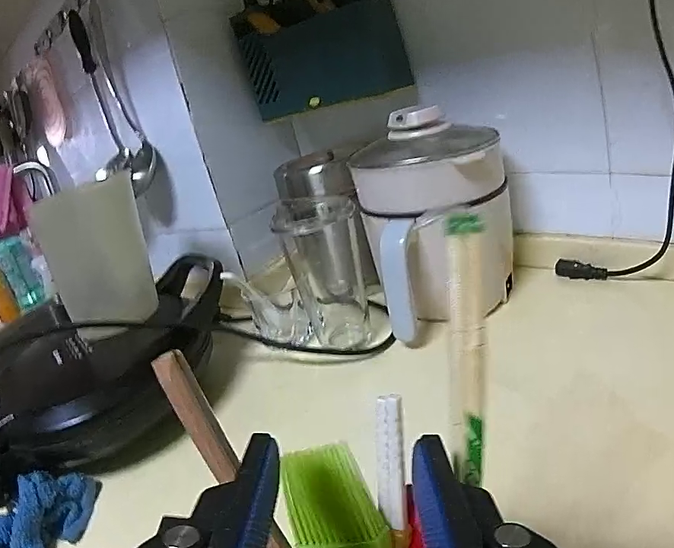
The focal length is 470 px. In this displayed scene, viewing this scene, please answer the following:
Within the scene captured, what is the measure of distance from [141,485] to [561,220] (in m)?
0.543

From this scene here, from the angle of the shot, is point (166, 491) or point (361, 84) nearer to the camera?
point (166, 491)

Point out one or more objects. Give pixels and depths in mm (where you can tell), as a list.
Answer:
- green silicone brush (337, 520): 117 mm
- wooden stick (227, 459)
- counter (651, 421): 288 mm
- dark blue holder (325, 48): 517 mm
- white kettle pot (438, 246)

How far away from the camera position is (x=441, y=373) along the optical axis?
423 millimetres

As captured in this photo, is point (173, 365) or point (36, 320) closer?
point (173, 365)

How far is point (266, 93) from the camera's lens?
1.973ft

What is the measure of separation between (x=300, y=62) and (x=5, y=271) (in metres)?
1.055

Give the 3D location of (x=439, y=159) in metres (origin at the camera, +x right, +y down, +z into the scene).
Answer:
(0.093, -0.106, 0.415)

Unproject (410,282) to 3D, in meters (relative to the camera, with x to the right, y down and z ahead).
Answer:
(0.070, 0.008, 0.442)

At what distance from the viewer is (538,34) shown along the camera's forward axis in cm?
43.6

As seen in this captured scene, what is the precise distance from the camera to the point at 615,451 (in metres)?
0.277

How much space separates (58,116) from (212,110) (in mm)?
439

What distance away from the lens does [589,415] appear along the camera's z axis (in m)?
0.318

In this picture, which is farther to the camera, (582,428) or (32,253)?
(32,253)

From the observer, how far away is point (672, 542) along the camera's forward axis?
19.4cm

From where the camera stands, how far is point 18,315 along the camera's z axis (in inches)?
43.57

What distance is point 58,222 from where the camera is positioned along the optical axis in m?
0.416

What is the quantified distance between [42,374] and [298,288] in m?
0.297
